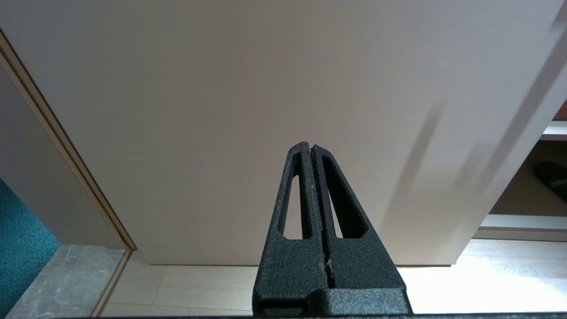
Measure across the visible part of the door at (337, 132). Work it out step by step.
True size: about 92.8 cm
Opposite edges: (67, 132), (541, 132)
Apparent size = 541 - 67 = 474 px
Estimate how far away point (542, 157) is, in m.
1.109
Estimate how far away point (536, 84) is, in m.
0.483
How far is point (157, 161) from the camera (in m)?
0.617
